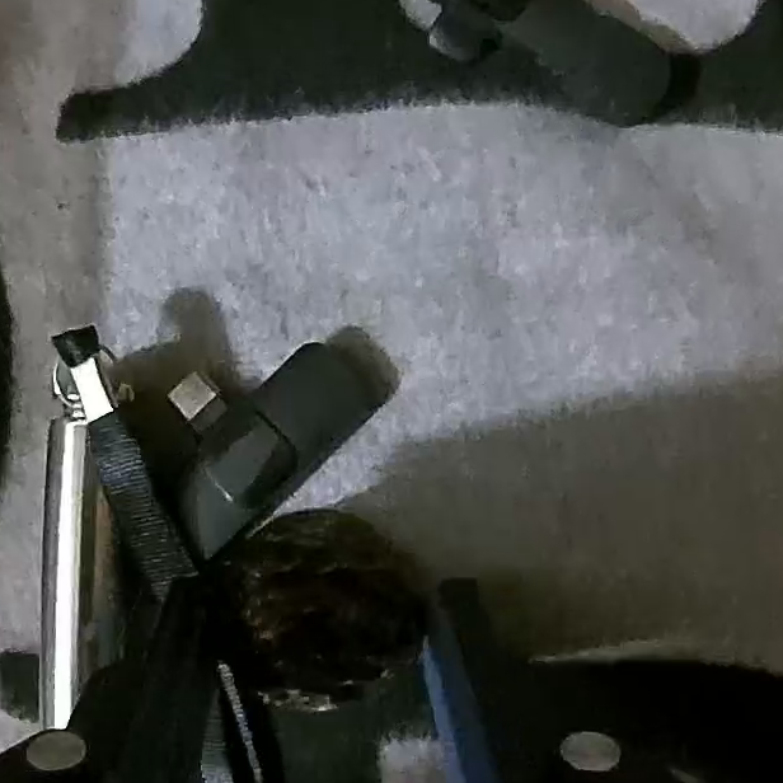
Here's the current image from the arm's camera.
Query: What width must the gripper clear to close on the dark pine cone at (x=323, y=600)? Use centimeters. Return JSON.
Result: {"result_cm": 2.9}
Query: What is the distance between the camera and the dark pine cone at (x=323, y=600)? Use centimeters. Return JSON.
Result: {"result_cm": 11.7}
